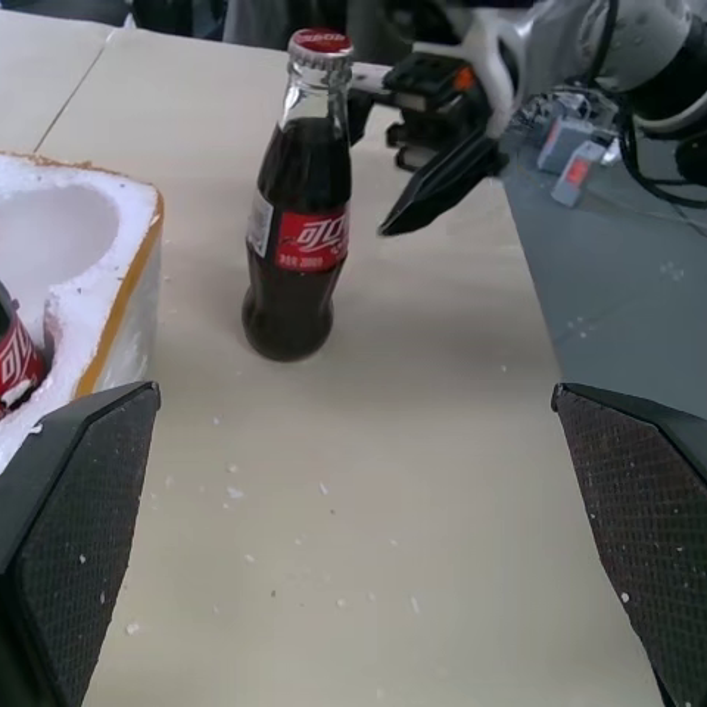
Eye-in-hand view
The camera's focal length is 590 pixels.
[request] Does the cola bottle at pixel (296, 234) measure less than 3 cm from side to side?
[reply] no
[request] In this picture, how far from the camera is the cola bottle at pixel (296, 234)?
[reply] About 28.2 cm from the camera.
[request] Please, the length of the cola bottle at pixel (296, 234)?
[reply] Probably 17.1 cm.
